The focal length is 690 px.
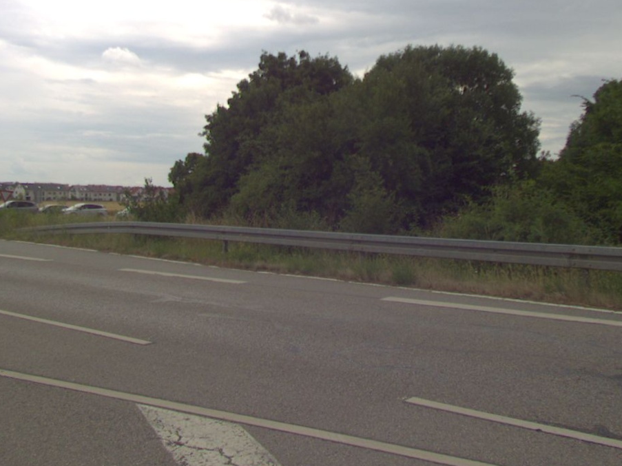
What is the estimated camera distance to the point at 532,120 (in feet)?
108

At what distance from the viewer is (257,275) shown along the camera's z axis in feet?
41.4

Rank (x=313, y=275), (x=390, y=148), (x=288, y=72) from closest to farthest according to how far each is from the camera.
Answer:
(x=313, y=275) < (x=390, y=148) < (x=288, y=72)

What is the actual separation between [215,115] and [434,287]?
28.4 metres

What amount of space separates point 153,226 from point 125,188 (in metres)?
4.84

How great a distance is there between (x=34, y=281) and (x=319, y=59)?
27241 millimetres

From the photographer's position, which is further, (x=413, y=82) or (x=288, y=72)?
(x=288, y=72)

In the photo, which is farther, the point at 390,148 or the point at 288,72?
the point at 288,72

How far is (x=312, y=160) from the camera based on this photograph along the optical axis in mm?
20729

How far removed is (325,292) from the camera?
34.0 ft

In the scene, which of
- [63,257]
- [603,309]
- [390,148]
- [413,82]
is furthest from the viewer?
[413,82]

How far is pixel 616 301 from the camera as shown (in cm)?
900

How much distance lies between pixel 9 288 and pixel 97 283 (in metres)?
1.39

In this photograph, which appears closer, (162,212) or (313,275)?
(313,275)

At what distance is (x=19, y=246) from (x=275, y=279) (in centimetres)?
1124

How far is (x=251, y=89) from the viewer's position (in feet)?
114

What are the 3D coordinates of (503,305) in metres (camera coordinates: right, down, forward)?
(2.45, 0.90, 9.11)

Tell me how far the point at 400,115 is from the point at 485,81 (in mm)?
14170

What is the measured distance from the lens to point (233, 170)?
3061cm

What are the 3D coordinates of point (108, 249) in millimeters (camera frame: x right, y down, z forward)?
(-5361, 418, 17899)

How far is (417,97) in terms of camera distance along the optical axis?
2311 cm

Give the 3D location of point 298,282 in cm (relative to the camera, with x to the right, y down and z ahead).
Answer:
(-23, 80, 1160)

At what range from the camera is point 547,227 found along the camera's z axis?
12357 millimetres
